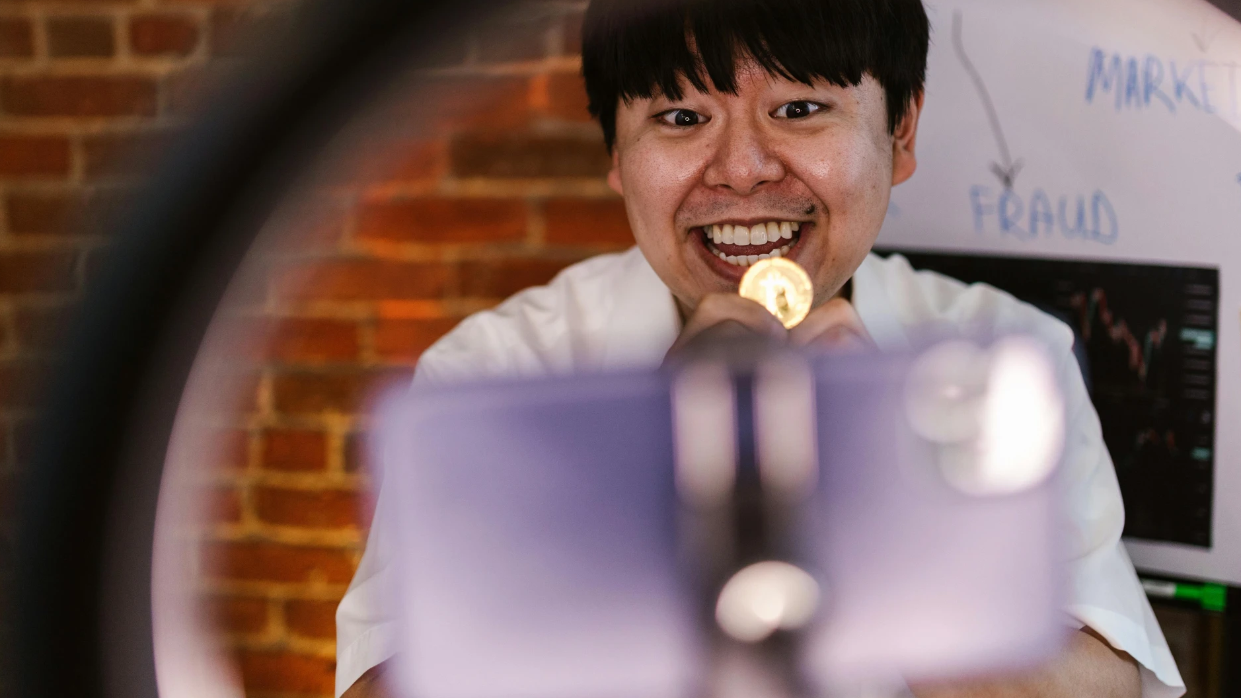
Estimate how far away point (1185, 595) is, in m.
0.87
